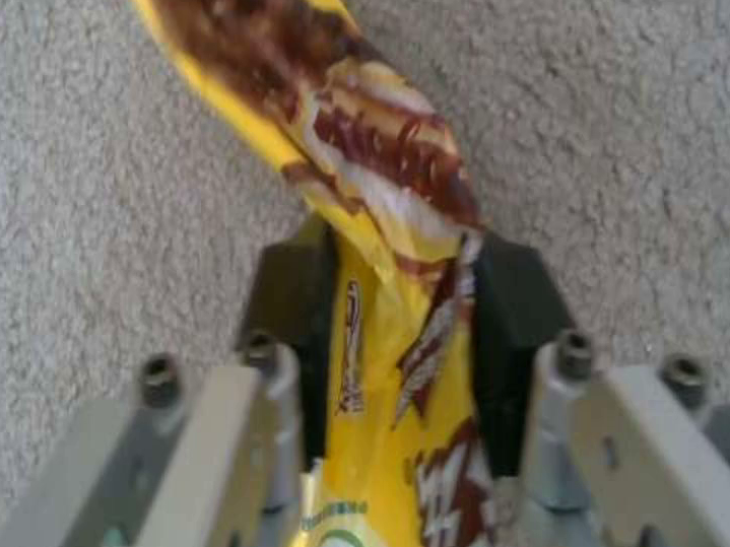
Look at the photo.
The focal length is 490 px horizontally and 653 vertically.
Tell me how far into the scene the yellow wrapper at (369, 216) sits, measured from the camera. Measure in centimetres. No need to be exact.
About 11cm.
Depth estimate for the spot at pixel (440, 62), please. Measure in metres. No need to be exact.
Maybe 0.13m.
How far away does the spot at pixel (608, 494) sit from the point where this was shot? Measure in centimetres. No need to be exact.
Somewhere near 8cm.
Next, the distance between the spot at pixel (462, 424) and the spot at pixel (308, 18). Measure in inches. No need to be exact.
Straight line: 3in.
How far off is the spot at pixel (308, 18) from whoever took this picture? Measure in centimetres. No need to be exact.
Depth: 11cm.
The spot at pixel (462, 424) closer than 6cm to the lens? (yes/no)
no
